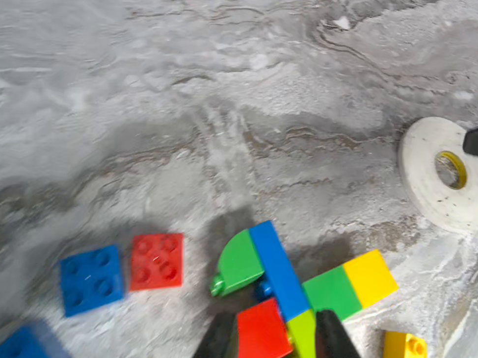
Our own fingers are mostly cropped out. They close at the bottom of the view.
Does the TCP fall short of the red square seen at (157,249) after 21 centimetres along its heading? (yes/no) no
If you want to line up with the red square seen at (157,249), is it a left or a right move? left
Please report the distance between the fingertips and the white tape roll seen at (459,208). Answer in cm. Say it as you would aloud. thirty-one centimetres
